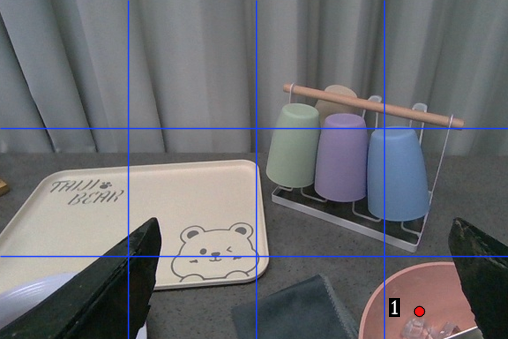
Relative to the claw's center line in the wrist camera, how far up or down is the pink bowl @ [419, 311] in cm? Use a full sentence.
In the wrist camera image, the vertical offset of the pink bowl @ [419, 311] from the gripper's pointing line is 24.2 cm down.
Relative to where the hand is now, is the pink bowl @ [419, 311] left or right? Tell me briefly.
The pink bowl @ [419, 311] lies to the gripper's right.
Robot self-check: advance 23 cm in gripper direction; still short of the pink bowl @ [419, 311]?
no
